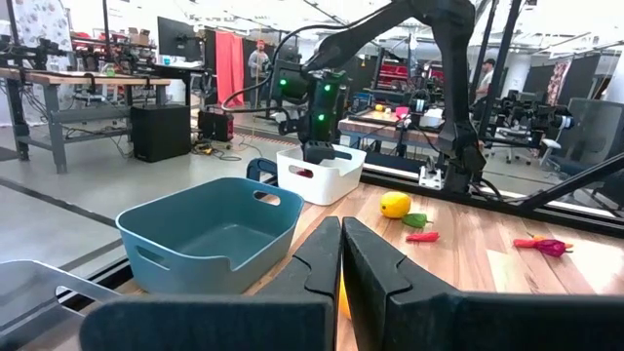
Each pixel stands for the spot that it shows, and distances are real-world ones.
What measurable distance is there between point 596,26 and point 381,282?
5.033 meters

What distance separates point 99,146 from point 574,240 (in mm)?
4394

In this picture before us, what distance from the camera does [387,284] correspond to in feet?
0.205

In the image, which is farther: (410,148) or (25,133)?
(25,133)

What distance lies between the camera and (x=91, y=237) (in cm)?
197.2

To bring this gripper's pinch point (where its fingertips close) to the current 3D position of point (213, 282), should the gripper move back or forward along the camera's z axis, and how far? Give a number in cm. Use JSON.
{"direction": "forward", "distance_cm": 18.6}

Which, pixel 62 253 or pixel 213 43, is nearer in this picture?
pixel 62 253

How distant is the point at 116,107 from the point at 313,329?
158.54 inches

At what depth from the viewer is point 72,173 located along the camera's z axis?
115.11 inches

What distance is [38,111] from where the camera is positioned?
126.39 inches

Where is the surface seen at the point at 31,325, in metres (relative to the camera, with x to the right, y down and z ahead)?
(-0.237, 0.124, 0.263)

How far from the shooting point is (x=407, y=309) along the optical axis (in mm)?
53

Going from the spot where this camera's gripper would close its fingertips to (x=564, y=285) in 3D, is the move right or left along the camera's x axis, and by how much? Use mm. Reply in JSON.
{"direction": "right", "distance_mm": 341}

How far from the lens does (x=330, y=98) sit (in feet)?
1.981

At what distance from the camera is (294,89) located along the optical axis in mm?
591

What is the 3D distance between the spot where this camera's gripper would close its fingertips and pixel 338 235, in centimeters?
2.3

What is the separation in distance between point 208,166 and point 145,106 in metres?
0.919

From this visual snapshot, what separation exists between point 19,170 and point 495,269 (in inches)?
150.77

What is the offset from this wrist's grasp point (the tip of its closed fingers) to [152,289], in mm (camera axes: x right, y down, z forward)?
(-177, 95, 214)

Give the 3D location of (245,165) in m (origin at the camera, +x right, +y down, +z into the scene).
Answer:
(-0.793, -0.148, 3.651)

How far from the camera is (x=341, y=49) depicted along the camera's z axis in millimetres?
575

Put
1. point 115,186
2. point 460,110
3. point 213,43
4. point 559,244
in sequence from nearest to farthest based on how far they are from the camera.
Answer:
point 559,244 < point 460,110 < point 115,186 < point 213,43

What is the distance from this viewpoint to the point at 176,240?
411 mm

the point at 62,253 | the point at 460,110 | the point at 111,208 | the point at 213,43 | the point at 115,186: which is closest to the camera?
the point at 460,110

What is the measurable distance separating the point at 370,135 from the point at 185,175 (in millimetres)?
2141

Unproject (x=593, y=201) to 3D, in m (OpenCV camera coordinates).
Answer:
(2.789, 0.232, 3.121)

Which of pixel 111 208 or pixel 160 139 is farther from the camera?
pixel 160 139
